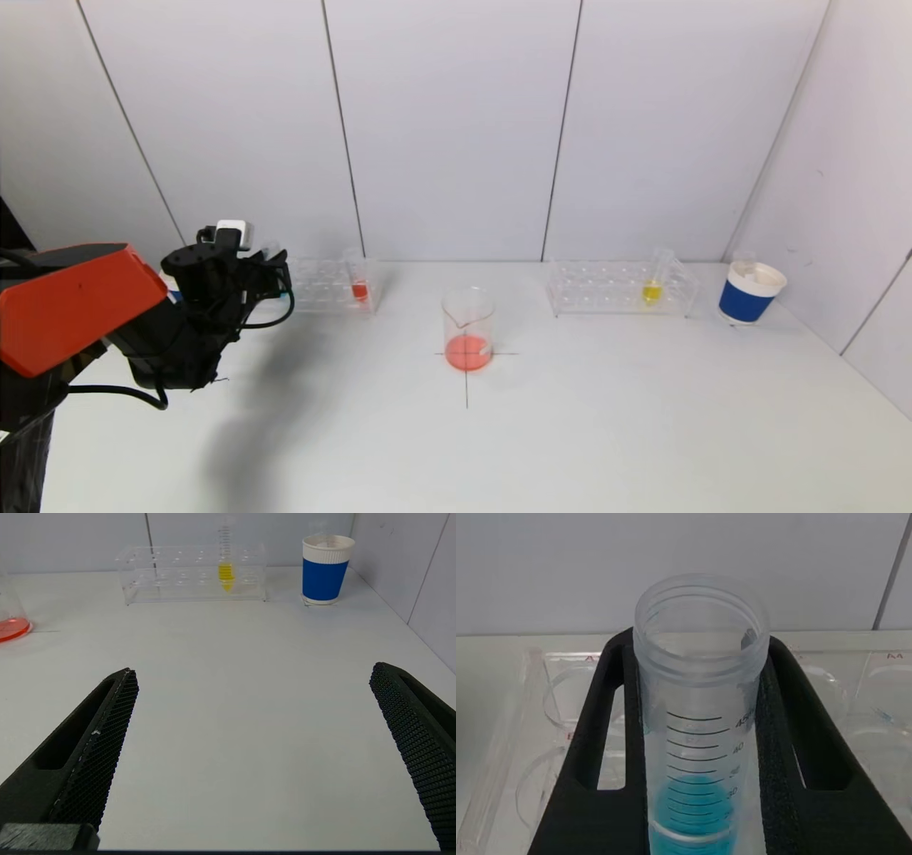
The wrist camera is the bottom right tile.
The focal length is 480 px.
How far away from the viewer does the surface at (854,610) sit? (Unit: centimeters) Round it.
Depth: 29 cm.
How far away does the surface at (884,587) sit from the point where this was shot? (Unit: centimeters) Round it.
It's 28 cm away.
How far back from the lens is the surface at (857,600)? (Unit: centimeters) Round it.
It's 28 cm away.
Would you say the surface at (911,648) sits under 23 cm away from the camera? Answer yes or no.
No
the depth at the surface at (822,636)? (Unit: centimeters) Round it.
I'd estimate 29 cm.
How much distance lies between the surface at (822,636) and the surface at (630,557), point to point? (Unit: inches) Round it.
~5 in
